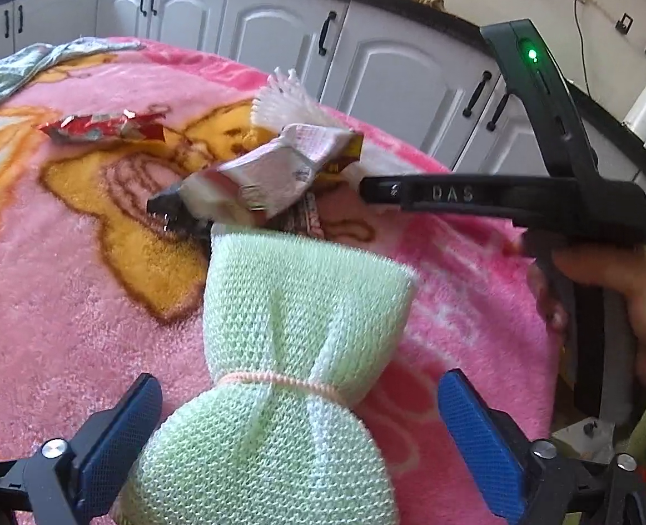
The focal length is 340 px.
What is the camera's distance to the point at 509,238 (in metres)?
0.27

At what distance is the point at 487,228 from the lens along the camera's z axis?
262 mm

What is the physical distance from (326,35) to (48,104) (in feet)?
2.36

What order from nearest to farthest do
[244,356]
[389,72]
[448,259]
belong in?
[244,356], [448,259], [389,72]

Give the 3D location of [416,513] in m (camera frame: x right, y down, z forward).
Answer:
(0.039, 0.096, 0.103)

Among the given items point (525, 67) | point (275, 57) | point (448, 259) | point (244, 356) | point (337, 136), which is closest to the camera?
point (244, 356)

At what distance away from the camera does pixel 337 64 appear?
2.555 ft

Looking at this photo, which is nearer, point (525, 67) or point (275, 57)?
point (525, 67)

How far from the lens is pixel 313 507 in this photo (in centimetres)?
6.8

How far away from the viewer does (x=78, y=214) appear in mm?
154

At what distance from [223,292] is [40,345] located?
0.08 metres

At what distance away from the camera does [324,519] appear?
0.218 feet

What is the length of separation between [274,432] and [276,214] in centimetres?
11.1

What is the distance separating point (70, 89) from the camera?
26.5cm

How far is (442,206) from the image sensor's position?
0.494ft

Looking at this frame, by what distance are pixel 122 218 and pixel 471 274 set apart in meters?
0.22

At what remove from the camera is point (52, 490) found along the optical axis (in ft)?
0.14

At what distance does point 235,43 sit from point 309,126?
3.007 ft

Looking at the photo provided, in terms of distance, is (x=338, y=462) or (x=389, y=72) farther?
(x=389, y=72)

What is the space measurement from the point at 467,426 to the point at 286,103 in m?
0.23

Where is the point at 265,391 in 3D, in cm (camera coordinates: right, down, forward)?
(-1.6, 3.6, 8.9)

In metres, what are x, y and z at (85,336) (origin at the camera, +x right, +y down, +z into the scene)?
(-0.096, 0.029, 0.113)

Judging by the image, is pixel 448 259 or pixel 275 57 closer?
pixel 448 259
